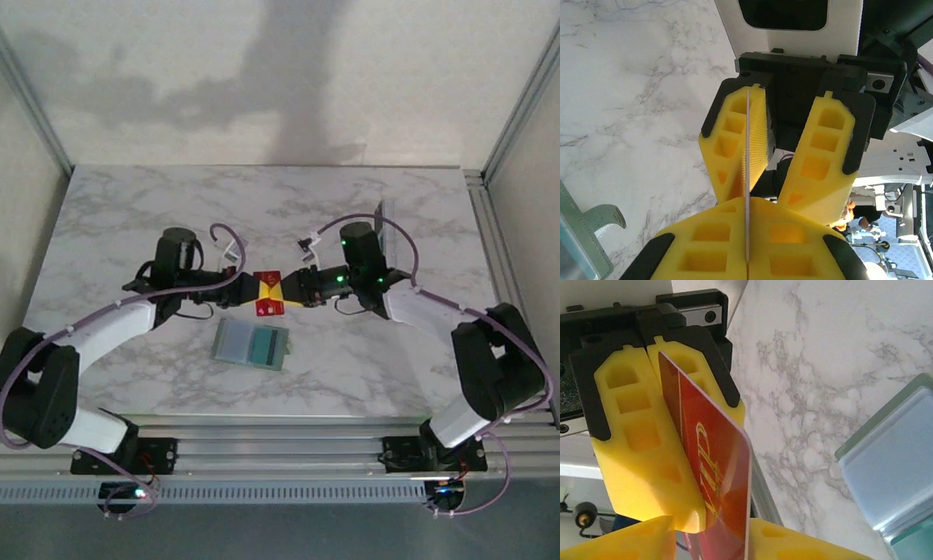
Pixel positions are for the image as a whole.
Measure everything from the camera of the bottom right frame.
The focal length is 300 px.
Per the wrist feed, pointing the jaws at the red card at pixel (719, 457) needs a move up.
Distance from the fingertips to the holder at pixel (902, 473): 7.3in.
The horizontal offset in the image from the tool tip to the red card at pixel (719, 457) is 0.1in to the right.
